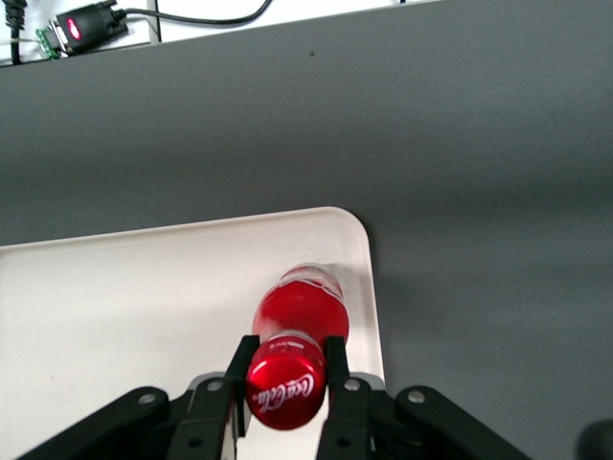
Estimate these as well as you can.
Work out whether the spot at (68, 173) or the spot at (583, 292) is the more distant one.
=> spot at (68, 173)
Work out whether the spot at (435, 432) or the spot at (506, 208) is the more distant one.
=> spot at (506, 208)
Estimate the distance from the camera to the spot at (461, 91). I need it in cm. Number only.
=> 31.2
